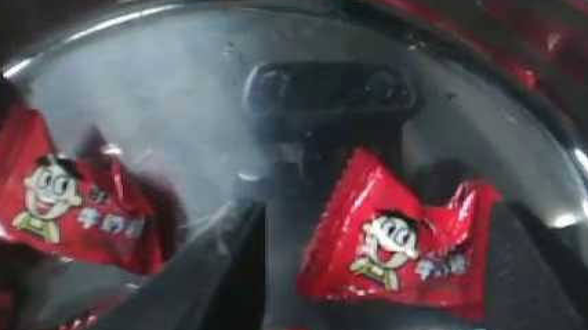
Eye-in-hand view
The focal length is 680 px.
**How far should the end effector advance along its axis to be level with the single candy at (391, 242) in millimetres? Just the number.**
19

